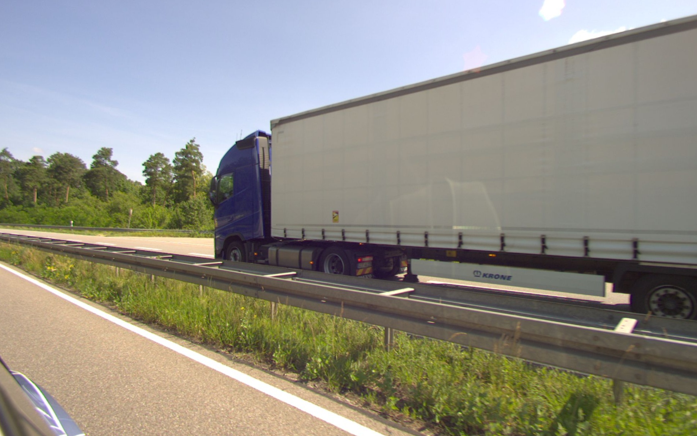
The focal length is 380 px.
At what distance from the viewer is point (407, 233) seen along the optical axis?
716 centimetres

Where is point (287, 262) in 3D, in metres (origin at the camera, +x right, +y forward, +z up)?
(-1.51, 9.32, -1.06)

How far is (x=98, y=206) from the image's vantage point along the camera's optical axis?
7768 centimetres

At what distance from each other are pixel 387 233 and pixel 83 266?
7.68m

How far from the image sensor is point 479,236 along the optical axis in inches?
251

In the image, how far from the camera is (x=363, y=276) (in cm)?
789

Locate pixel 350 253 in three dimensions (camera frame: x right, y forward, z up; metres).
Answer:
(0.06, 10.10, -0.92)

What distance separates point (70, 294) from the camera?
27.9ft

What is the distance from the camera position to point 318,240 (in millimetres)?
8635

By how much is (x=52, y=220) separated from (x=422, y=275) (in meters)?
65.5

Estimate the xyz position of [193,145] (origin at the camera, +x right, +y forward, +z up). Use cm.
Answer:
(-3160, 7681, 1441)

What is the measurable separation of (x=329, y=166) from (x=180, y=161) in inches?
2865

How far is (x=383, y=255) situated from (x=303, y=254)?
197 centimetres

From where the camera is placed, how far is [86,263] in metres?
9.52

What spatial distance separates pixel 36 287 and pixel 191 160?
2716 inches

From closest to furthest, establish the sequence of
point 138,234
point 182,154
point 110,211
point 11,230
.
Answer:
point 138,234 → point 11,230 → point 110,211 → point 182,154

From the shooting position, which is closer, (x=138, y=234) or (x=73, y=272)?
(x=73, y=272)

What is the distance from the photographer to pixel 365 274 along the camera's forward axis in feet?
25.8

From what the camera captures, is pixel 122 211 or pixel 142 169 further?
pixel 142 169

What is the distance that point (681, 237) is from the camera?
4.74 meters

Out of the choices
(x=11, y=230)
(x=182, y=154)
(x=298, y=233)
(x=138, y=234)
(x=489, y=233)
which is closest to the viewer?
(x=489, y=233)

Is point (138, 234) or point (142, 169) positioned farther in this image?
point (142, 169)

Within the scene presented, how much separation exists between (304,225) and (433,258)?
10.2 feet
